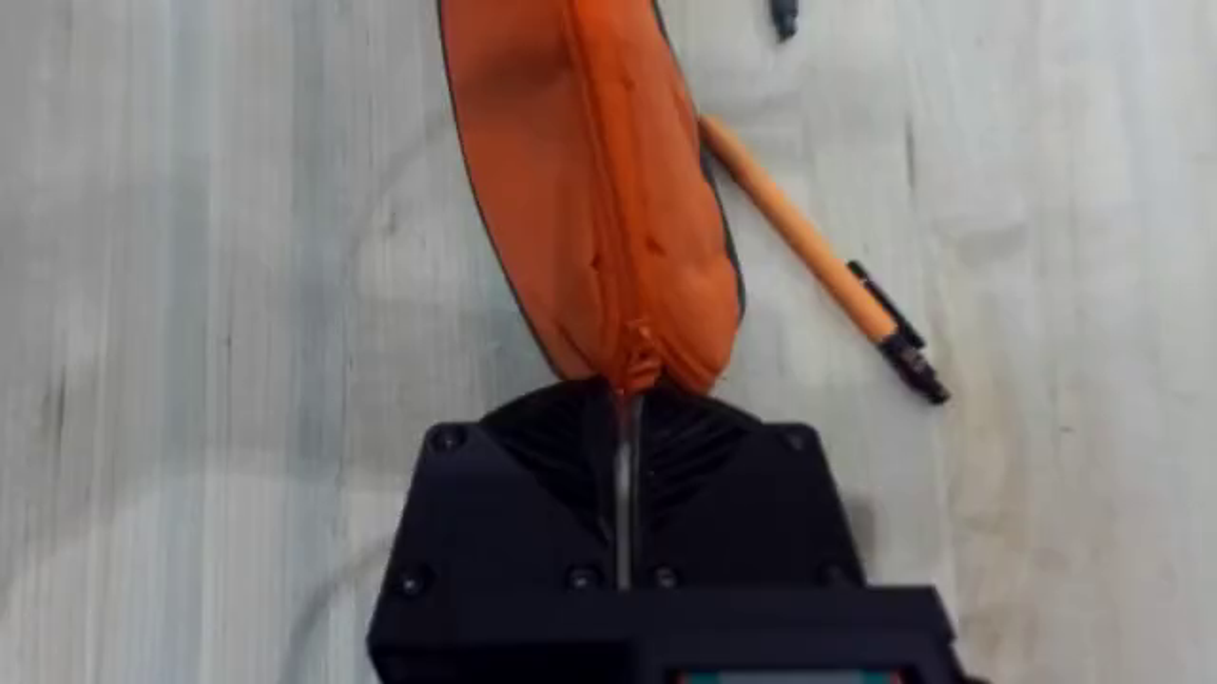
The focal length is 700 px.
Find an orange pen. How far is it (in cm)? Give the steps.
Position in the image: (860, 295)
Edges: (708, 116), (945, 399)
Apparent size = sqrt((945 - 708)^2 + (399 - 116)^2) = 369 px
Physical size ≈ 14.5 cm
Depth = focal length * physical size / apparent size = 700 * 14.5 / 369 = 27.5 cm
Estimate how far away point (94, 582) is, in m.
0.255
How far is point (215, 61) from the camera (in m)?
0.280
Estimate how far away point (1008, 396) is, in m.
0.277
